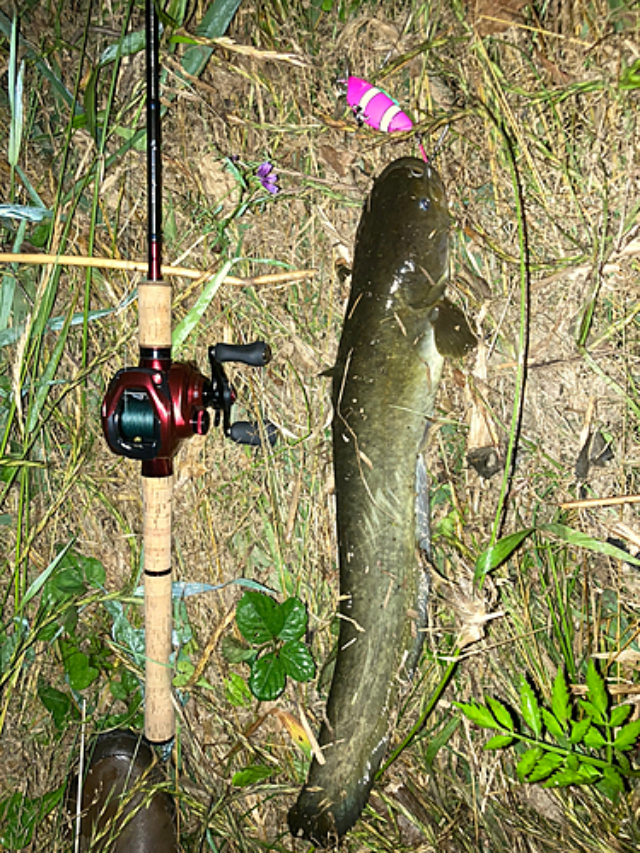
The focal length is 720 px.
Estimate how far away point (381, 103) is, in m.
0.487
